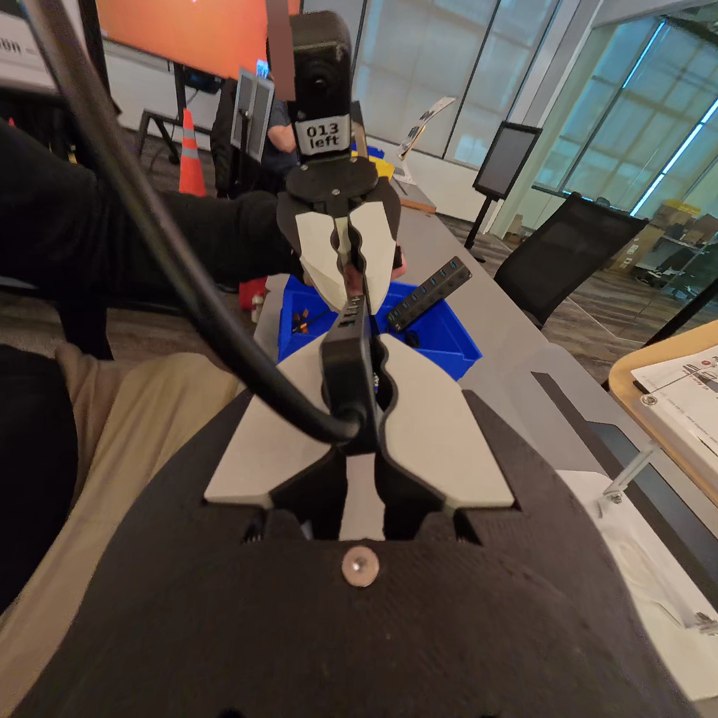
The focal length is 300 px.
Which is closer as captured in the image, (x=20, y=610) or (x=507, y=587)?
(x=507, y=587)

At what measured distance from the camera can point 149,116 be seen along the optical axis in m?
2.90

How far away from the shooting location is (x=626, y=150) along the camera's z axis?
14.710ft

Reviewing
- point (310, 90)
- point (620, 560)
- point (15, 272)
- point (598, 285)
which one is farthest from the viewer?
point (598, 285)

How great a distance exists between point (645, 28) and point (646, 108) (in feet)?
2.95

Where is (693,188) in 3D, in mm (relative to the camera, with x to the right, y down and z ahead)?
(5054, -2577, 4547)

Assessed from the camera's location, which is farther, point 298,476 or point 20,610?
point 20,610

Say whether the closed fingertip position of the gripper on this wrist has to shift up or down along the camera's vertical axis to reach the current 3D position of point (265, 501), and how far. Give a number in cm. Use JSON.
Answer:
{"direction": "down", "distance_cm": 4.0}

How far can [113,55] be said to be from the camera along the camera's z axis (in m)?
3.15

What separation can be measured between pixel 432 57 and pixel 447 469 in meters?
5.46

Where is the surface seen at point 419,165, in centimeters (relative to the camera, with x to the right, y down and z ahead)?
(91.2, -290.5, 452.2)

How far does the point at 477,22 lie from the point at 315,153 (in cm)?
541.1

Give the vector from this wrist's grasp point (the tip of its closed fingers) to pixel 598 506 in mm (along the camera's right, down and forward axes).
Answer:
(331, 215, 274)

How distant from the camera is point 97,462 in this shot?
0.29m

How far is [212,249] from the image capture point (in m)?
0.32

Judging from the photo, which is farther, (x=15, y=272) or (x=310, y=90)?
(x=15, y=272)

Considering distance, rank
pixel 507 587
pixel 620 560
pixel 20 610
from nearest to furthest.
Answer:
pixel 507 587 → pixel 20 610 → pixel 620 560

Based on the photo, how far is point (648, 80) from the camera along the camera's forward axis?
13.061 ft

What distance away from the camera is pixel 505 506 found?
2.46 inches

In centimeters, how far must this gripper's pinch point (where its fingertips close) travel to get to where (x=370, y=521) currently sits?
26.1

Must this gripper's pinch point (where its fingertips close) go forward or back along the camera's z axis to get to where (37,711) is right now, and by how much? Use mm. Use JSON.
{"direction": "back", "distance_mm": 105}

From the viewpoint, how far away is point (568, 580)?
0.168ft

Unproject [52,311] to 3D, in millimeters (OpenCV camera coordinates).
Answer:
(-1369, -212, 1347)

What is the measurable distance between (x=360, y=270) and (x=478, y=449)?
0.533 ft

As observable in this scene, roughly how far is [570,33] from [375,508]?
5.90m

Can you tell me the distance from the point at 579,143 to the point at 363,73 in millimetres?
3237

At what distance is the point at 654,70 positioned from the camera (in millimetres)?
3917
